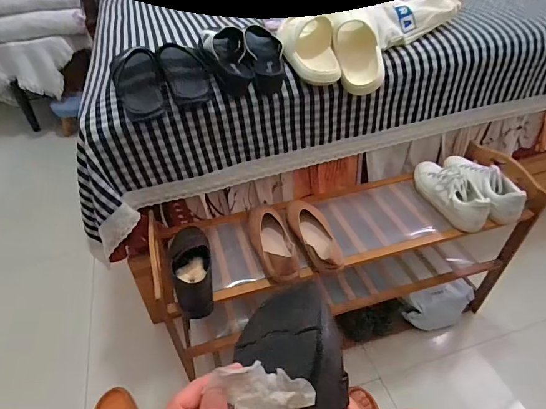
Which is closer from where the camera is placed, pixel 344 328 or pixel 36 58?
pixel 344 328

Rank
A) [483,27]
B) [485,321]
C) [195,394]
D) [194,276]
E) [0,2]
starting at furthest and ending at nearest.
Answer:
[0,2] > [485,321] > [483,27] > [194,276] > [195,394]

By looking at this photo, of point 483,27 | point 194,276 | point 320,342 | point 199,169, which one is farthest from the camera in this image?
point 483,27

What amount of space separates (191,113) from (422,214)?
603 mm

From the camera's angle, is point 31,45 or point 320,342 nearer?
point 320,342

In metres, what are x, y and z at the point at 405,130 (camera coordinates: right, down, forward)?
(0.350, -0.196, 0.965)

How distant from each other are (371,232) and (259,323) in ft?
1.841

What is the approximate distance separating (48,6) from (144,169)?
166.9 cm

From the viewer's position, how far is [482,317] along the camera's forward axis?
1140 mm

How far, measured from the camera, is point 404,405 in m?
0.961

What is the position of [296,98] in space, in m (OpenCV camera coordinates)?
(0.051, -0.240, 0.807)

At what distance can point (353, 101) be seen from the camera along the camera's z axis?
0.857 meters

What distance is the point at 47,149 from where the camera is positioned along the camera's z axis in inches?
80.26

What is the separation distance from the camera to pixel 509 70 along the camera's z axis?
0.975 meters

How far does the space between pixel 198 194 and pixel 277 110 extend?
26.8cm

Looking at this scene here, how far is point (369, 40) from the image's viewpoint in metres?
0.790

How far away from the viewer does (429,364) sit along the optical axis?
1030mm

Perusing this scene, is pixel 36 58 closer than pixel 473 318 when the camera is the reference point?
No

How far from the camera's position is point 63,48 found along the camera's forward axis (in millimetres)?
1782

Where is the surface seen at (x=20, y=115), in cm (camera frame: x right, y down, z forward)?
(-157.6, -55.8, 213.5)

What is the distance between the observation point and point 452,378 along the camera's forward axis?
40.09 inches

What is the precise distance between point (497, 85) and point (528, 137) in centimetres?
29.5

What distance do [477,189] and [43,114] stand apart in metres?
2.239
